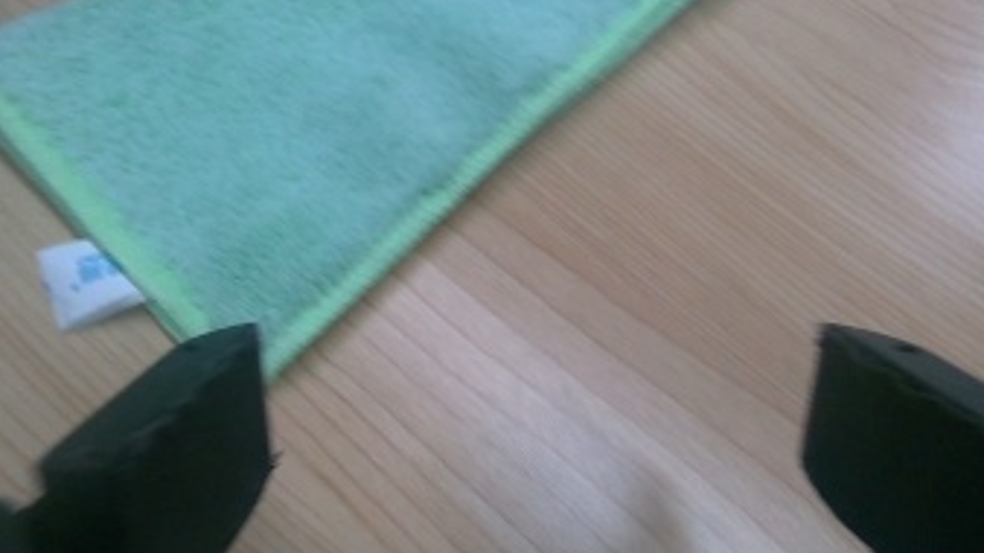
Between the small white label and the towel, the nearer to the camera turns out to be the small white label.
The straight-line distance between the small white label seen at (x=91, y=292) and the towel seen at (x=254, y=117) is six centimetres.
